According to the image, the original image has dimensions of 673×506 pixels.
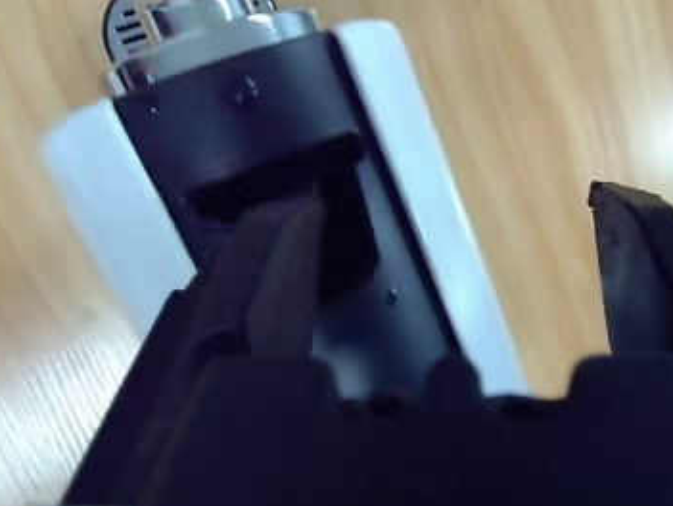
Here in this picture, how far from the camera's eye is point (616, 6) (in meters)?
0.363

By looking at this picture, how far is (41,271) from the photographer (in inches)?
13.28

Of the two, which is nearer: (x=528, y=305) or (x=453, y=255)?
(x=453, y=255)

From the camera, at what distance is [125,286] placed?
0.152m

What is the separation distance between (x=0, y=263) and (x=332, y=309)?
10.01 inches

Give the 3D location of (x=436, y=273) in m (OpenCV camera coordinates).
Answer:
(0.027, 0.006, 0.152)

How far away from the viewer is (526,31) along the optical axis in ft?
1.170

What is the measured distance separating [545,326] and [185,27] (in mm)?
329

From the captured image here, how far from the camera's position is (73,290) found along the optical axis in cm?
34.2

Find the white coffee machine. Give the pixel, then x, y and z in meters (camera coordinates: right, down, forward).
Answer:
(447, 186), at (0.031, -0.019, 0.159)

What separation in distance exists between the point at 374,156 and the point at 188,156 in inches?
1.67

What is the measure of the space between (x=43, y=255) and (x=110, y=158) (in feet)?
0.742

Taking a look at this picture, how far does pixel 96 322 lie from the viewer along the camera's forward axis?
346 millimetres

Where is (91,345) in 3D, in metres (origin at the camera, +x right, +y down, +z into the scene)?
(-0.132, 0.050, 0.349)

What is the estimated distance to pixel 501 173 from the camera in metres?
0.371

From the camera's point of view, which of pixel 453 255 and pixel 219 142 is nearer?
pixel 219 142

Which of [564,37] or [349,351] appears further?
[564,37]

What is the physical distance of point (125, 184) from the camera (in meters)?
0.137
